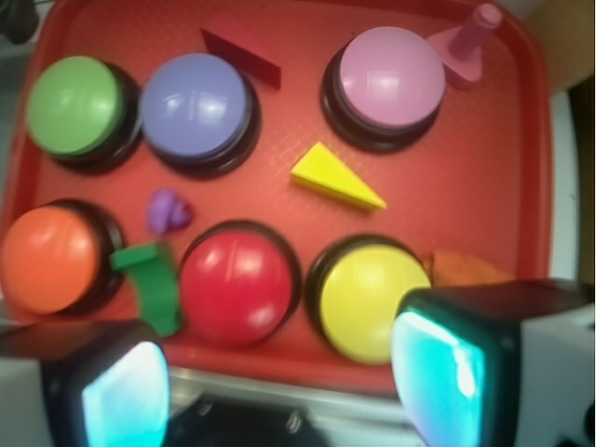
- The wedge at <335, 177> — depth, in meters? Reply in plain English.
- The wedge at <335, 177> lies at roughly 0.198 m from the camera.
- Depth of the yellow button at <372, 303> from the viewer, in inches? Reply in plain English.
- From where the picture was taken, the yellow button at <372, 303> is about 7.2 in away.
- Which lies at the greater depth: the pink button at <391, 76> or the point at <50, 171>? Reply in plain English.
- Of the pink button at <391, 76> and the point at <50, 171>, the one with the larger depth is the point at <50, 171>.
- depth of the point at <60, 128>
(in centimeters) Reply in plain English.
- The point at <60, 128> lies at roughly 20.2 cm from the camera.
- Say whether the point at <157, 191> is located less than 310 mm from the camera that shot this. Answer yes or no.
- Yes.
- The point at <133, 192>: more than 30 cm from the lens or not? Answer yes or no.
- No.
